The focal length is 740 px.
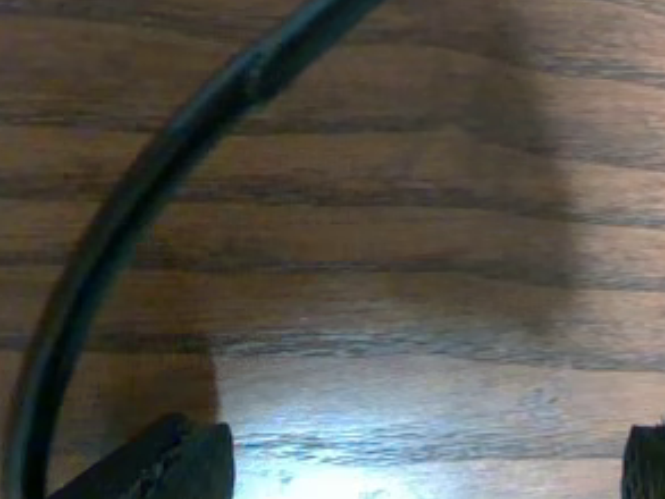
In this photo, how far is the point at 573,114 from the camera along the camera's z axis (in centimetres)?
10.6

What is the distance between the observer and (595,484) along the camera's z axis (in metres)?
0.120

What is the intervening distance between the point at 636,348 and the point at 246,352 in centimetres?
6.2

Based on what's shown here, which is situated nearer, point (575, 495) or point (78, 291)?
point (78, 291)

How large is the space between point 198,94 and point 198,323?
30mm

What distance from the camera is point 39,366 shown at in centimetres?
10.0

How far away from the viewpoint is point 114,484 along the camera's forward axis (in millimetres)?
80

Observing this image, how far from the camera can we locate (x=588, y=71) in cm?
10.5

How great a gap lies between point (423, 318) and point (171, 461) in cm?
3.9

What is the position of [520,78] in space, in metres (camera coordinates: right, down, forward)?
(0.027, -0.025, 0.103)

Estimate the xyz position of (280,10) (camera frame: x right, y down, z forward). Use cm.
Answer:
(-0.7, -3.1, 9.6)

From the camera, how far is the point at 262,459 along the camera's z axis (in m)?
0.108

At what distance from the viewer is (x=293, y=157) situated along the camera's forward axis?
100 mm

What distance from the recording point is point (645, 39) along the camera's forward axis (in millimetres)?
106

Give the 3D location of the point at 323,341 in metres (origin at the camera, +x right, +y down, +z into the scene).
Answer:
(-0.001, 0.013, 0.106)

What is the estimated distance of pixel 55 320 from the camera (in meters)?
0.099

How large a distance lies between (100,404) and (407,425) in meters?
0.042

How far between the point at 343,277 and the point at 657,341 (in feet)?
0.177

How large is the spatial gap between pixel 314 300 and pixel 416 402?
22 mm
